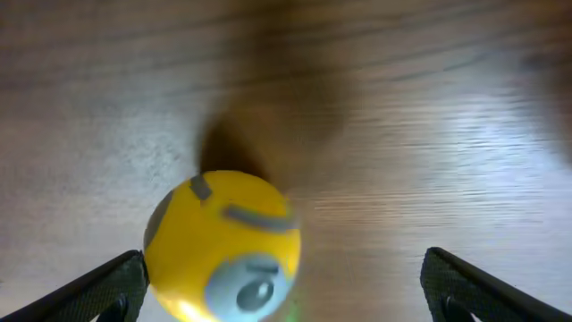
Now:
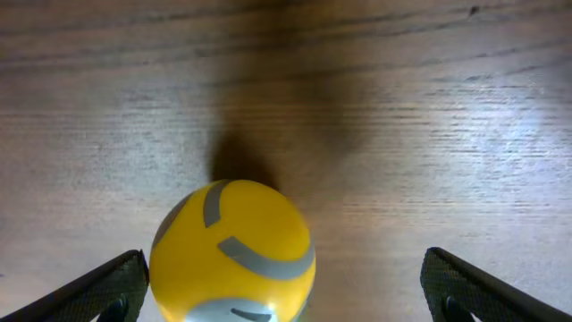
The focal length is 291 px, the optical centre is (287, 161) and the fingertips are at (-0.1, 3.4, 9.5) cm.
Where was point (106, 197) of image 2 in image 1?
[90, 201]
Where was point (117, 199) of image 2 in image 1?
[100, 203]
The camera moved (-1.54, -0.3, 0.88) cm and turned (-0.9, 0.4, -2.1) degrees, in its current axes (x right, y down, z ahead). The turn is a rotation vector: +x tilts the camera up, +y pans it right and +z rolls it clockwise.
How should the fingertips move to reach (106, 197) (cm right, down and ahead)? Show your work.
In image 1: (90, 201)
Lens distortion: small
Corrected for the turn = (90, 201) rotated by (0.9, -0.4, 2.1) degrees = (86, 189)
Parallax in x = 86 - 106 = -20 px
Pixels from centre = 86 - 287 = -201 px
Depth = (focal length * move right - pixels from centre * move ahead) / parallax = (291 * (-1.54) - (-201) * 0.88) / (-20) = (-448.14 - (-176.88)) / (-20) = -271.26 / (-20) = 13.6 cm
Right of the camera = (x - centre x) * depth / focal length = (106 - 287) * 13.6 / 291 = -8.5 cm
Down from the camera = (y - centre y) * depth / focal length = (197 - 161) * 13.6 / 291 = 1.7 cm
From the fingertips = (right, down, depth) - fingertips = (-8.5, 1.7, 13.6) - (-0.1, 3.4, 9.5) = (-8.4, -1.7, 4.1) cm
Between the fingers? no
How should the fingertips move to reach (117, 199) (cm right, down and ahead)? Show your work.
In image 1: (100, 203)
Lens distortion: small
Corrected for the turn = (100, 203) rotated by (0.9, -0.4, 2.1) degrees = (96, 192)
Parallax in x = 96 - 117 = -21 px
Pixels from centre = 96 - 287 = -191 px
Depth = (focal length * move right - pixels from centre * move ahead) / parallax = (291 * (-1.54) - (-191) * 0.88) / (-21) = (-448.14 - (-168.08)) / (-21) = -280.06 / (-21) = 13.3 cm
Right of the camera = (x - centre x) * depth / focal length = (117 - 287) * 13.3 / 291 = -7.8 cm
Down from the camera = (y - centre y) * depth / focal length = (199 - 161) * 13.3 / 291 = 1.7 cm
From the fingertips = (right, down, depth) - fingertips = (-7.8, 1.7, 13.3) - (-0.1, 3.4, 9.5) = (-7.7, -1.7, 3.8) cm
Between the fingers? no
